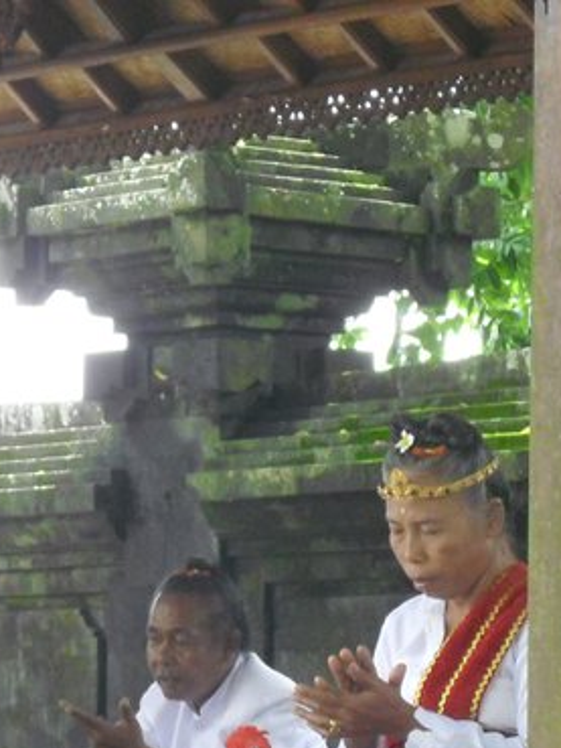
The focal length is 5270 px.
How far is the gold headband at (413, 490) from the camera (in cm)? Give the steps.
Opposite edges: (378, 486), (493, 475)
Physical size ≈ 16.5 cm
Size in pixels = √((493 − 378)² + (486 − 475)²) = 116 px
Distance from the camera = focal length × physical size ÷ size in pixels = 5270 × 16.5 ÷ 116 = 749.6 cm
